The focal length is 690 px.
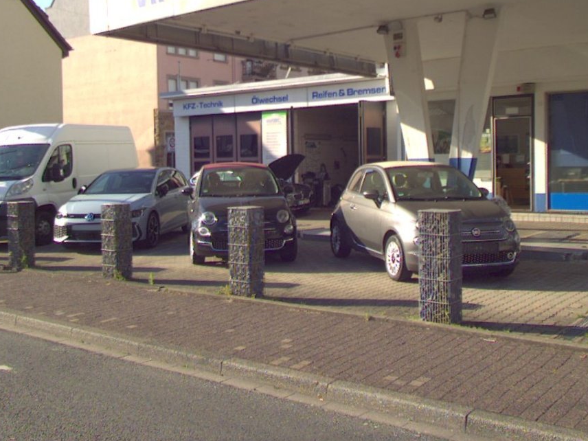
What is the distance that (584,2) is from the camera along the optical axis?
11.4 meters

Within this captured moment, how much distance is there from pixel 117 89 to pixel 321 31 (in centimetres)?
3163

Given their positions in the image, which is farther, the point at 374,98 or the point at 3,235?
the point at 374,98

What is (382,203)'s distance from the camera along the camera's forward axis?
9.40 metres

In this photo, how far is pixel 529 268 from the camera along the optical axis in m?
9.83

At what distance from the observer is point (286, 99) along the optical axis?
21651 millimetres

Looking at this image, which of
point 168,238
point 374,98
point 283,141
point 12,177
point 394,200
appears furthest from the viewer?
point 283,141

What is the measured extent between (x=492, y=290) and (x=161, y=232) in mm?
6829

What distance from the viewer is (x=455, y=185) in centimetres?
942

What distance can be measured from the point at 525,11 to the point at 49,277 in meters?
8.90

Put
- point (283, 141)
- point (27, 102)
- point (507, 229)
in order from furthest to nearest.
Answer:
point (27, 102)
point (283, 141)
point (507, 229)

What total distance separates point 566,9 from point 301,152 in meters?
12.2

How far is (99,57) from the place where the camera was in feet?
141

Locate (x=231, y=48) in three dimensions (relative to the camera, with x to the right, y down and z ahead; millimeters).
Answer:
(-1231, -3295, 13281)

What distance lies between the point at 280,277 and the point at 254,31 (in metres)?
5.46

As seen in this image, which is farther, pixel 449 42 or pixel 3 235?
pixel 449 42

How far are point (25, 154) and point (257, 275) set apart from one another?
9140 mm

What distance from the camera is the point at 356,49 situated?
15.4 m

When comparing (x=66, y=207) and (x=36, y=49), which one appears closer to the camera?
(x=66, y=207)

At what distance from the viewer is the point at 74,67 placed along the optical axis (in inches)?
1753

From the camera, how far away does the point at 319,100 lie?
68.8 ft

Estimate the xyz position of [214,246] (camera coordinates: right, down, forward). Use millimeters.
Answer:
(-1147, 364, 9812)

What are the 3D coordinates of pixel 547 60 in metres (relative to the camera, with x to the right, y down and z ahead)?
(5.77, -3.58, 15.87)
